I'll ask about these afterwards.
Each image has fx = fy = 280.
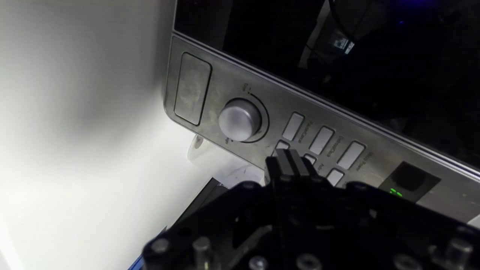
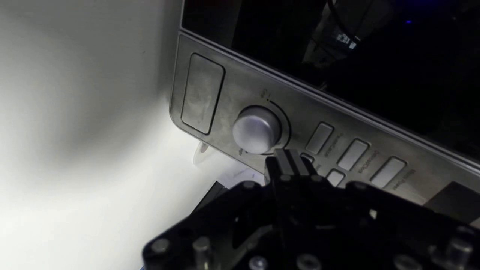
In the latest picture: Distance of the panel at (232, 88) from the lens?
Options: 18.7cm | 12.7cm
18.7cm
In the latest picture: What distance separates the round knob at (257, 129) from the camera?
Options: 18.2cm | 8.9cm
18.2cm
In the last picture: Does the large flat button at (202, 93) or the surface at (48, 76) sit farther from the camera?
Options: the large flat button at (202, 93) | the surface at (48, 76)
the large flat button at (202, 93)
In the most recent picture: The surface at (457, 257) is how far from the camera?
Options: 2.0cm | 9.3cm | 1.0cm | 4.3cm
9.3cm
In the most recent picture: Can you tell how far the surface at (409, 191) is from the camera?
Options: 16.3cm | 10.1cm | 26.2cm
16.3cm
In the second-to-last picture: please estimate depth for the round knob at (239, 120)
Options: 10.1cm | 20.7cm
20.7cm
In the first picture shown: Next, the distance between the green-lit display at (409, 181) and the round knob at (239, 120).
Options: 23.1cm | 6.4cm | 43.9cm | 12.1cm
12.1cm
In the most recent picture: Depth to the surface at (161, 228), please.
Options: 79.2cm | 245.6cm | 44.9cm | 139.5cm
44.9cm
